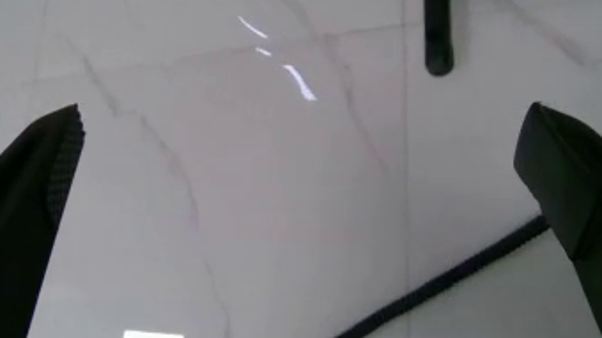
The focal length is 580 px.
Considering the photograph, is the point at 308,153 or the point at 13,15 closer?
the point at 308,153

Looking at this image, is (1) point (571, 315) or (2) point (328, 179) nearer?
(1) point (571, 315)

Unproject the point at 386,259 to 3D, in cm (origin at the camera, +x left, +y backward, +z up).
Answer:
(-12.3, -87.3, -13.2)

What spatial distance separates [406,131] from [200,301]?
433mm

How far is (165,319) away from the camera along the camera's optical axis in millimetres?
977

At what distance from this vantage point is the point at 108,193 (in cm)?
106.8

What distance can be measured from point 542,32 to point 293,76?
38.9cm

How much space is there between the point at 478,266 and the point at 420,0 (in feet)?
1.39

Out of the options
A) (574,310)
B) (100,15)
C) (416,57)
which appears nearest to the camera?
(574,310)

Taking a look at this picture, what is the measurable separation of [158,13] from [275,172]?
428 mm

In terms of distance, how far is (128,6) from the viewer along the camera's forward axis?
45.49 inches

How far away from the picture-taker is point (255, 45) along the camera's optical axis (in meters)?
1.03

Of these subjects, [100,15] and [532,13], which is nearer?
[532,13]

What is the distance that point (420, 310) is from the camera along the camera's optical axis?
844 millimetres

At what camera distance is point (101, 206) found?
106.9 cm

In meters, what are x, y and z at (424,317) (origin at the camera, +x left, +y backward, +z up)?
(-0.170, -0.841, -0.208)

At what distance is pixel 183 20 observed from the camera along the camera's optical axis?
109.8cm

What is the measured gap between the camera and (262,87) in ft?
3.30

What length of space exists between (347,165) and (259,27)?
31.1 centimetres

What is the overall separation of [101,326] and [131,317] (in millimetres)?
66

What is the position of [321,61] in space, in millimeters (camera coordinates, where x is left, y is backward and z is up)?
(-31, -976, 183)

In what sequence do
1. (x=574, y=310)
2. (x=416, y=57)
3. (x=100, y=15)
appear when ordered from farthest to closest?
(x=100, y=15) > (x=416, y=57) > (x=574, y=310)

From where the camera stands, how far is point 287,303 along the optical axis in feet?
2.99
